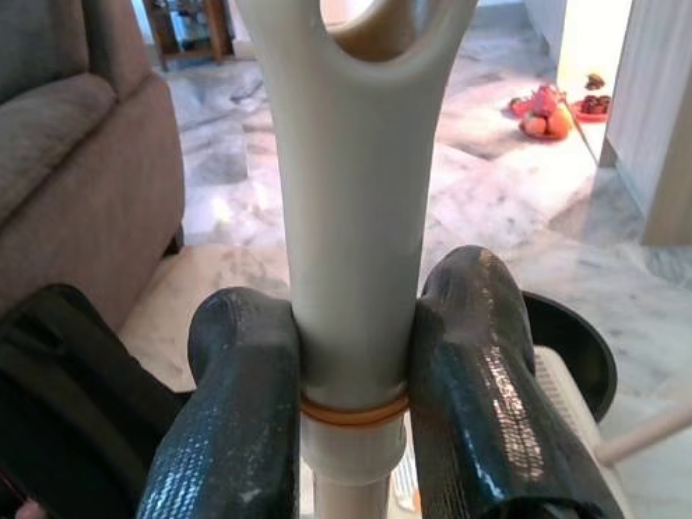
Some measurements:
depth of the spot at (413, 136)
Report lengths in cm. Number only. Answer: 7.2
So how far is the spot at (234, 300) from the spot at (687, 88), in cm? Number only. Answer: 127.4
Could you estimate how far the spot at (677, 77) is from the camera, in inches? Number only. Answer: 46.1
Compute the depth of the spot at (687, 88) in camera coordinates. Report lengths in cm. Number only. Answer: 113.5
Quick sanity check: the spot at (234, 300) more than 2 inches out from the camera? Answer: yes
